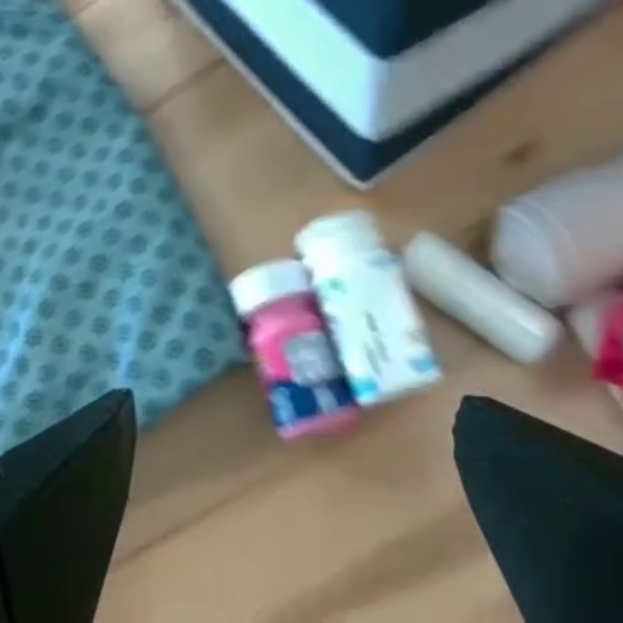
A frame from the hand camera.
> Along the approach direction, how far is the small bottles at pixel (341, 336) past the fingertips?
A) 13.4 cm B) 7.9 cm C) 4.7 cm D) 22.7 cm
A
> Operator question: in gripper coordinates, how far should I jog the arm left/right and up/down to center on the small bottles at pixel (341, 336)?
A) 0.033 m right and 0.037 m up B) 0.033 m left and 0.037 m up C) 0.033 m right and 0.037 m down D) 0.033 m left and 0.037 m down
C
